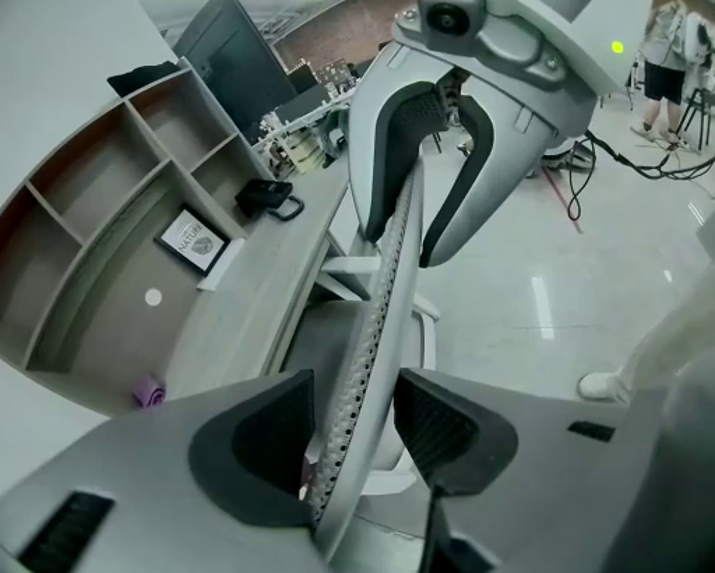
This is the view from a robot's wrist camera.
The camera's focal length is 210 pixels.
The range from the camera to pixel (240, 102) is 0.806 meters.
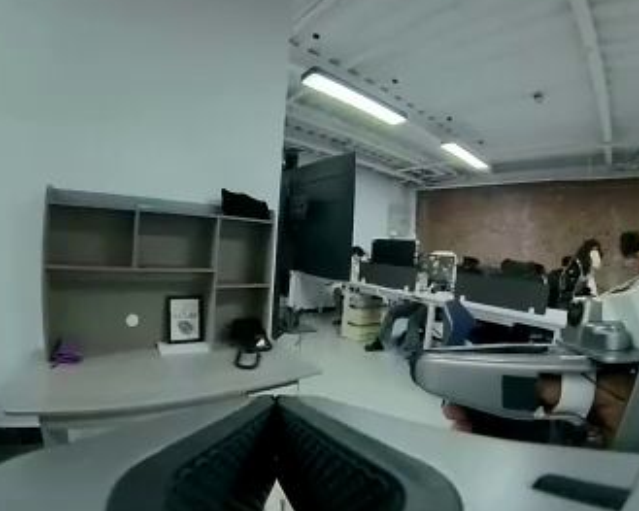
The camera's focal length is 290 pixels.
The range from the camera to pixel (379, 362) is 3.022 meters.
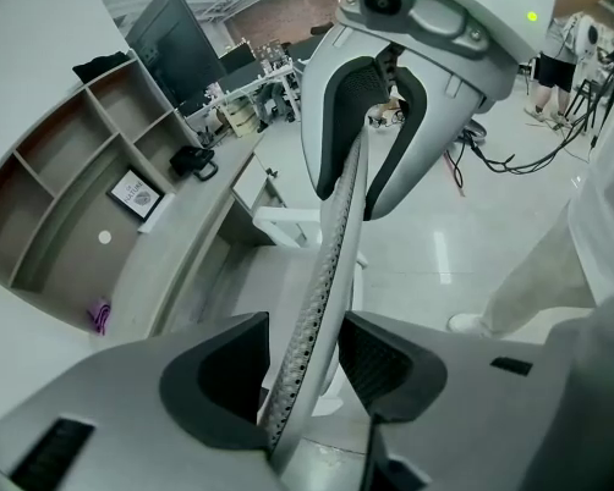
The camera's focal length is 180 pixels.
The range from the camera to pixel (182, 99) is 0.906 meters.
